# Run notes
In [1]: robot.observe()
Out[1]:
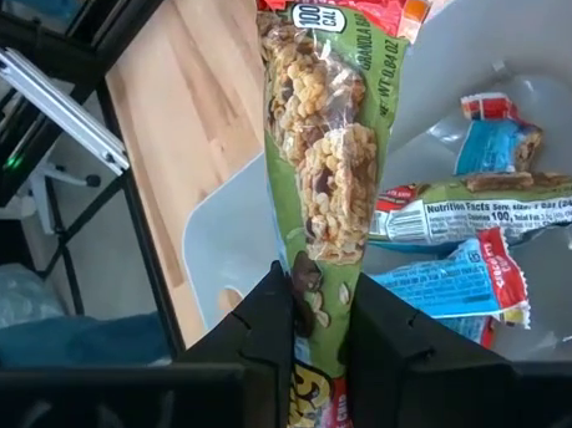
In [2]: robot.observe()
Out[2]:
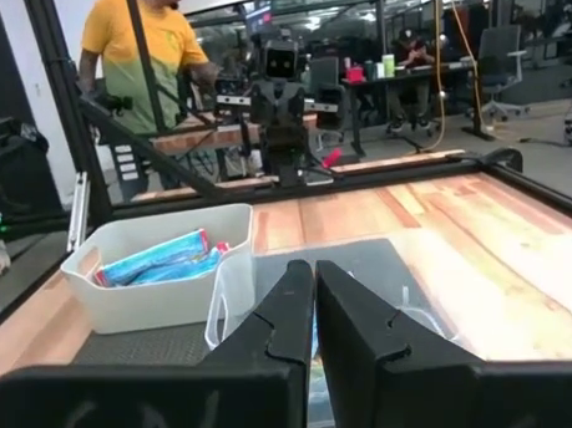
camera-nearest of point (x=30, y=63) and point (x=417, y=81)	point (x=30, y=63)
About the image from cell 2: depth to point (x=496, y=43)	442.9 cm
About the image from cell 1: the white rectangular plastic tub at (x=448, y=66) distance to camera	16.7 cm
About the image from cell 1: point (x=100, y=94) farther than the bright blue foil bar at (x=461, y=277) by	25.1 cm
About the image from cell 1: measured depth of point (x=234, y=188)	19.9 cm
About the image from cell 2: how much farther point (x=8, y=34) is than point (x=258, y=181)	205.1 cm
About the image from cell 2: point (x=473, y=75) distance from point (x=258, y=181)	432.9 cm
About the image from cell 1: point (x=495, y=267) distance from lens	15.8 cm
